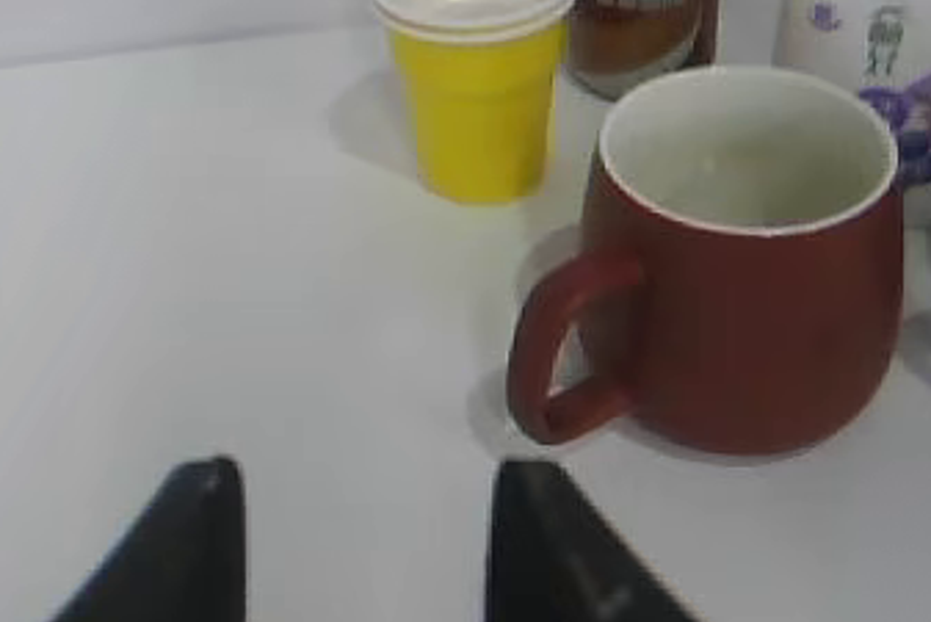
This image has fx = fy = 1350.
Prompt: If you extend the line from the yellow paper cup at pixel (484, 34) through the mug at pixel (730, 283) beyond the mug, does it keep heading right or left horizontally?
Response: Right

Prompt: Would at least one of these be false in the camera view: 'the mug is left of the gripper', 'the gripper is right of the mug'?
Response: Yes

